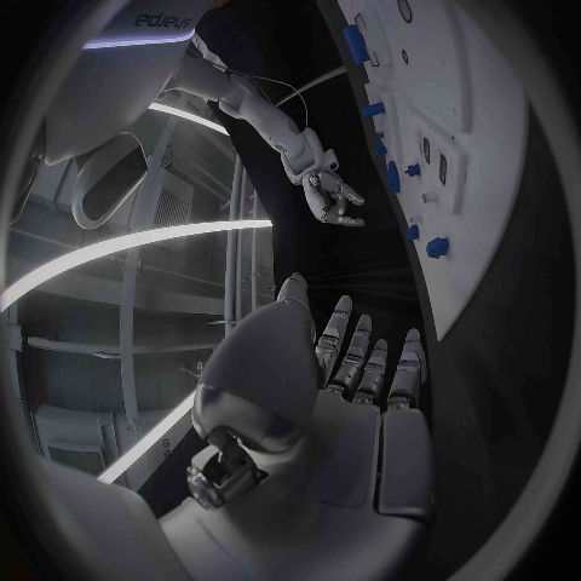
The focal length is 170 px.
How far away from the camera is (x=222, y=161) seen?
2.762 meters

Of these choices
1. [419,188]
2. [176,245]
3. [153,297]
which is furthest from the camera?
[176,245]

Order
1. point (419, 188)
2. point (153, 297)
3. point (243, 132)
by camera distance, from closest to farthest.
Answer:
point (419, 188) → point (243, 132) → point (153, 297)

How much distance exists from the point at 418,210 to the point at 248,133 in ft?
5.120

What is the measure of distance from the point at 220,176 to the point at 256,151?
6.421 ft

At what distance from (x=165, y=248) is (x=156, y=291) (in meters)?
0.595

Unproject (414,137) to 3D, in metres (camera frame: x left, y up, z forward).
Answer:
(-0.143, 0.146, 0.131)

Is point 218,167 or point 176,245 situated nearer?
point 176,245

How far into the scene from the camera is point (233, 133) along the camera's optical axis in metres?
1.240

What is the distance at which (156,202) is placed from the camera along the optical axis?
1.774 meters

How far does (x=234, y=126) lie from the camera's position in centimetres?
119.1

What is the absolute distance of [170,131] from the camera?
181.3cm

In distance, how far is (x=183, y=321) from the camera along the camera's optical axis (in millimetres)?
2134

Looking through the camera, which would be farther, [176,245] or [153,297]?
[176,245]

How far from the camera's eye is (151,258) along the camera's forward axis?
5.827ft

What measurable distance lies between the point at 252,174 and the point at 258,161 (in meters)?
0.139

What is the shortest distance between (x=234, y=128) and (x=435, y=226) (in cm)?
172.0

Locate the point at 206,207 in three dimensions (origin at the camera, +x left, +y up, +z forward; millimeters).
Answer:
(1539, 1186, 2547)

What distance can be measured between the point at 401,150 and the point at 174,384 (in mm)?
3021

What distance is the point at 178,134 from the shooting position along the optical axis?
196.3 centimetres

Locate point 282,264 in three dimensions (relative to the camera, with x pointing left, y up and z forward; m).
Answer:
(0.116, 0.231, 1.760)

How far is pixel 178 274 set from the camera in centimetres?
208.4
